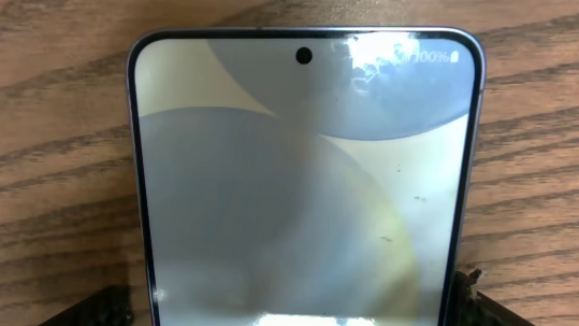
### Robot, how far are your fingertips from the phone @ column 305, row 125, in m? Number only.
0.050

